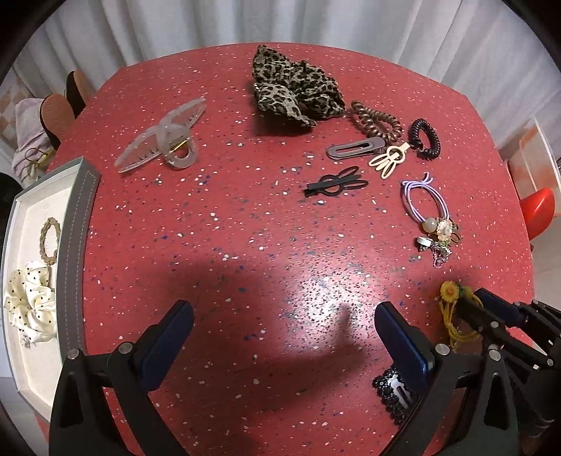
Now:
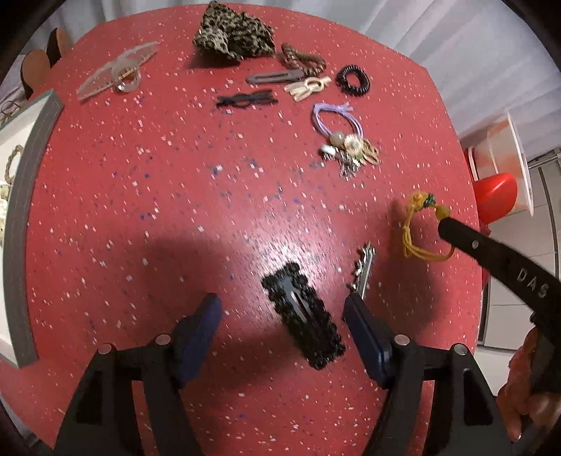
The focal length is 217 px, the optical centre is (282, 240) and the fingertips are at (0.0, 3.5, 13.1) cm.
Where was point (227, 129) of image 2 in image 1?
[324, 227]
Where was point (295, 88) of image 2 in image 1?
[380, 163]
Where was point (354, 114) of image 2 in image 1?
[435, 185]
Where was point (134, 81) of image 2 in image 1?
[190, 155]
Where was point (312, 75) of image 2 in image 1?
[391, 142]
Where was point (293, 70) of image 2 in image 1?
[373, 137]
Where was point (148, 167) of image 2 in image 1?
[240, 279]
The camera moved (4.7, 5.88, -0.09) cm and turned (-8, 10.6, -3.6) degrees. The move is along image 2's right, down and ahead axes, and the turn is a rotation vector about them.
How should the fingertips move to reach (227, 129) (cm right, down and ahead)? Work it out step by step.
Match in image 1: (324, 227)
Lens distortion: too large to triangulate
Depth ~ 15.3 cm
Right of the camera ~ -4.4 cm
Down from the camera ~ -8.8 cm
Offset = (right, down, depth) - fingertips = (-4.4, -8.8, 15.3) - (0.0, 3.5, 13.1) = (-4.4, -12.3, 2.2) cm
Between the fingers? no
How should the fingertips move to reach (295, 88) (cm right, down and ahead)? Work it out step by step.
Match in image 1: (380, 163)
Lens distortion: too large to triangulate
Depth ~ 17.3 cm
Right of the camera ~ 1.2 cm
Down from the camera ~ -14.7 cm
Offset = (right, down, depth) - fingertips = (1.2, -14.7, 17.3) - (0.0, 3.5, 13.1) = (1.2, -18.2, 4.2) cm
Between the fingers? no
